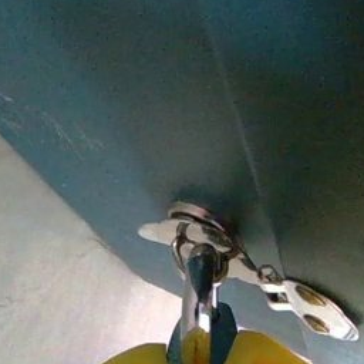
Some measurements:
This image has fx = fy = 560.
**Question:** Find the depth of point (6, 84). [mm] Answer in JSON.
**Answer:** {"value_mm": 83}

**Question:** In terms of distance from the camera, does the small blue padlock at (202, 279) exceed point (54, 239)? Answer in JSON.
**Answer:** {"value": false}

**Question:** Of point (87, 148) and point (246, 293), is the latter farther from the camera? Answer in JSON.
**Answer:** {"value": true}

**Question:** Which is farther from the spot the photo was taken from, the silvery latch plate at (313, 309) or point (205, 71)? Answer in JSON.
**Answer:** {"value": "silvery latch plate at (313, 309)"}

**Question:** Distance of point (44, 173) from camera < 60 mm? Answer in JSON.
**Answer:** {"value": false}

